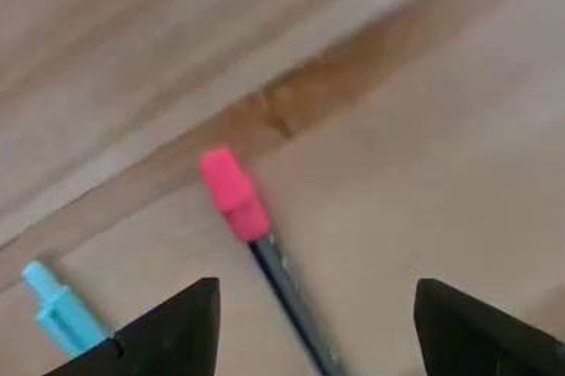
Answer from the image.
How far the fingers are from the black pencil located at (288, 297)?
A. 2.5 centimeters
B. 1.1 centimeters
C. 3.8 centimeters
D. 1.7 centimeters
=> C
